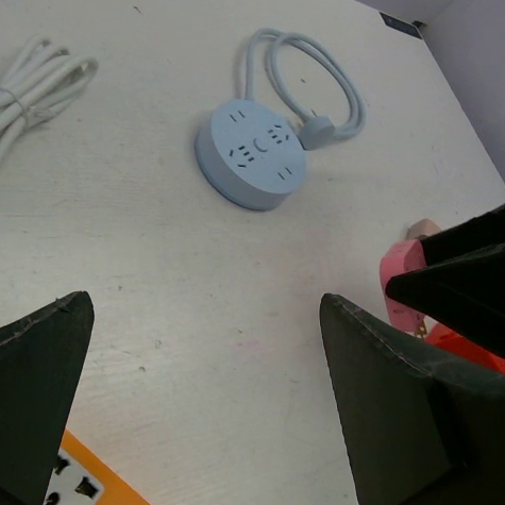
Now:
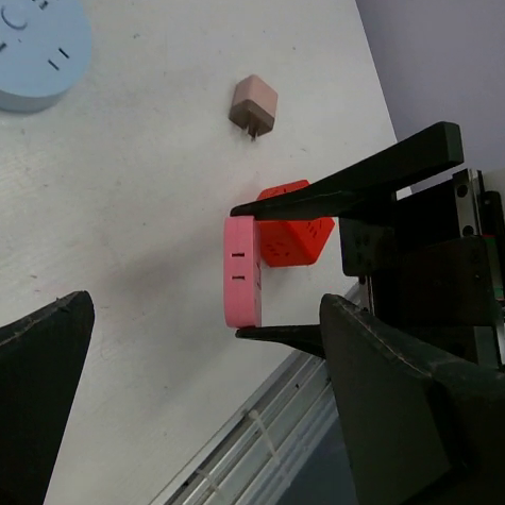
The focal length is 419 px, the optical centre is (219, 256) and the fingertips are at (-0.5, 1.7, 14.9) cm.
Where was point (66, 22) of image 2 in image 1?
[291, 153]
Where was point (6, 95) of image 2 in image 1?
[249, 186]
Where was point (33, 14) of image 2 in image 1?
[272, 145]
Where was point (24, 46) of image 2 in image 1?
[265, 161]
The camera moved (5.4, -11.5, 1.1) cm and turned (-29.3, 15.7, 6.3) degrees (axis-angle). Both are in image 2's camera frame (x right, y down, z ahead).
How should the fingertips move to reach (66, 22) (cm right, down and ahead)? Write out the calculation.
Match in image 1: (291, 153)
Lens distortion: small
Without the rotation = (291, 153) rotated by (29.3, -15.7, -6.3) degrees = (147, -139)
Shift in y = -139 − 22 = -161 px
Pixels from centre = -139 − 256 = -395 px
Depth = (focal length × move down − pixels from centre × move ahead) / shift = (419 × (-11.5) − (-395) × 1.1) / (-161) = (-4818.5 − (-434.5)) / (-161) = -4384 / (-161) = 27.2 cm
Right of the camera ≈ -10.1 cm
Down from the camera ≈ -15.3 cm
Offset = (right, down, depth) − fingertips = (-10.1, -15.3, 27.2) − (-0.5, 1.7, 14.9) = (-9.6, -17.0, 12.3) cm
If I closed now, would that point be between the fingertips? no
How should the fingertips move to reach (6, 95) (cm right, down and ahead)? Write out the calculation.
Match in image 1: (249, 186)
Lens distortion: small
Without the rotation = (249, 186) rotated by (29.3, -15.7, -6.3) degrees = (98, -84)
Shift in y = -84 − 95 = -179 px
Pixels from centre = -84 − 256 = -340 px
Depth = (focal length × move down − pixels from centre × move ahead) / shift = (419 × (-11.5) − (-340) × 1.1) / (-179) = (-4818.5 − (-374)) / (-179) = -4444.5 / (-179) = 24.8 cm
Right of the camera ≈ -12.7 cm
Down from the camera ≈ -9.7 cm
Offset = (right, down, depth) − fingertips = (-12.7, -9.7, 24.8) − (-0.5, 1.7, 14.9) = (-12.2, -11.4, 9.9) cm
If I closed now, would that point be between the fingertips? no
